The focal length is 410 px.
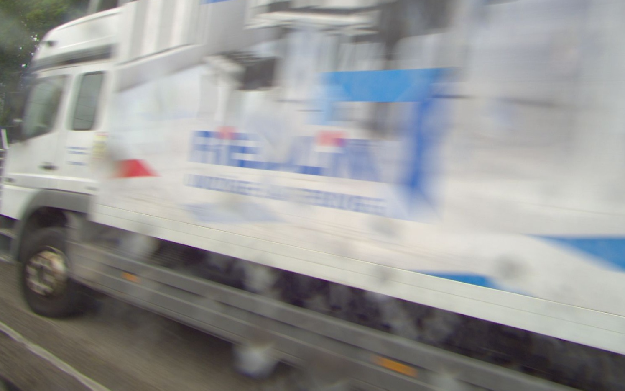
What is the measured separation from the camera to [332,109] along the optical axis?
244 cm

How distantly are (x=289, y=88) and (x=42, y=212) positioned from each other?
139 inches

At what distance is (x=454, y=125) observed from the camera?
2.07m

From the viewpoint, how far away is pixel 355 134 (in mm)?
2343

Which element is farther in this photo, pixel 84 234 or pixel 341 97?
pixel 84 234

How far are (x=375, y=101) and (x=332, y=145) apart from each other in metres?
0.35

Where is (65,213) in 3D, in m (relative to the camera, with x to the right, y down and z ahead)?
(-2.39, 0.17, 4.16)

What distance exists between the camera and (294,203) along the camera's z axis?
98.4 inches

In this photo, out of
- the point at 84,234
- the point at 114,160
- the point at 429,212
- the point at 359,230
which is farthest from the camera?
the point at 84,234

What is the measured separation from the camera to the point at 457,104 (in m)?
2.07

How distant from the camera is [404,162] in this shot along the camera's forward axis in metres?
2.19

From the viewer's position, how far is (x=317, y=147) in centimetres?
246

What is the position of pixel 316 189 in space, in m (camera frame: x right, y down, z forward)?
(0.03, -0.03, 2.45)

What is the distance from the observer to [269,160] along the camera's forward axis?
2651 millimetres

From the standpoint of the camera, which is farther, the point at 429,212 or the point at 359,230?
the point at 359,230

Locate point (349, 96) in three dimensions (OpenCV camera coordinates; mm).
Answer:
(219, -549, 2375)

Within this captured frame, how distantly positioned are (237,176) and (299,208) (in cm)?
52

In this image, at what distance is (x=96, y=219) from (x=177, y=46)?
153 cm

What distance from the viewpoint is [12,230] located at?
493cm

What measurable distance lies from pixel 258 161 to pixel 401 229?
3.45 feet

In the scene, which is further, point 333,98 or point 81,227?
point 81,227

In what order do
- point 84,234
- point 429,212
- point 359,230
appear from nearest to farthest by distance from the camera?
1. point 429,212
2. point 359,230
3. point 84,234

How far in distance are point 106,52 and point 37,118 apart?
1.33 m
